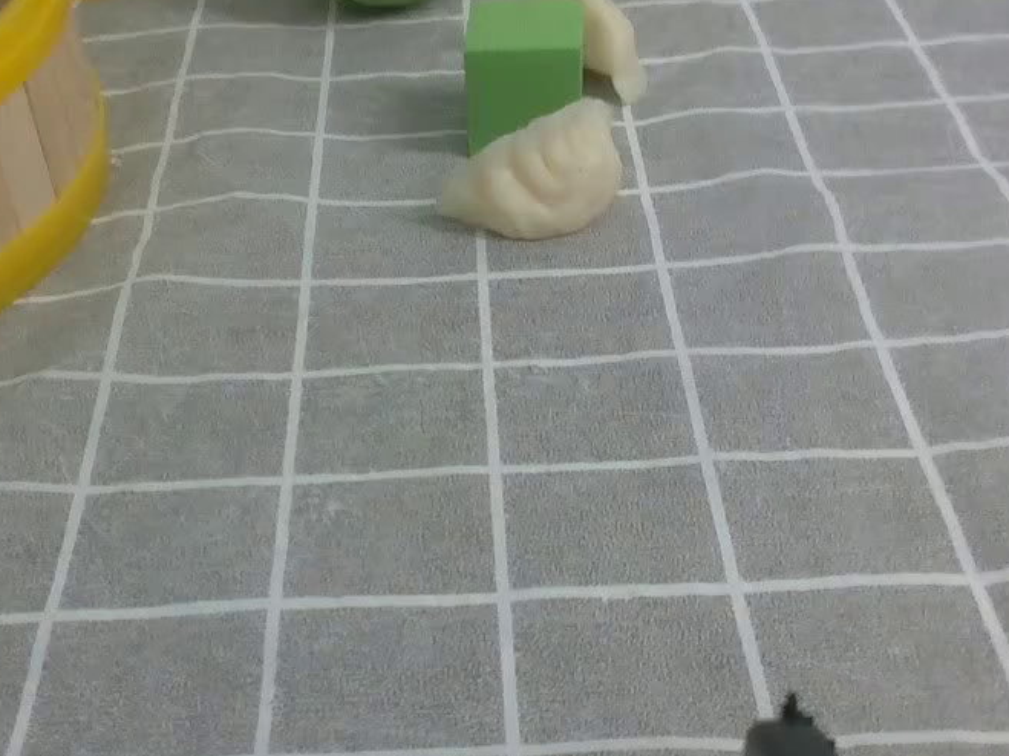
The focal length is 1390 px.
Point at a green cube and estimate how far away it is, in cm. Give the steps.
Position in the image: (528, 29)
Edge pixels: (466, 74), (582, 74)
Span in the image = 582 - 466 = 116 px
True span ~ 3.3 cm
Depth = focal length * true span / span in the image = 1390 * 3.3 / 116 = 39.5 cm
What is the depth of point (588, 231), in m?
0.395
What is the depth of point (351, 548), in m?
0.308
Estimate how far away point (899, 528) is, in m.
0.302
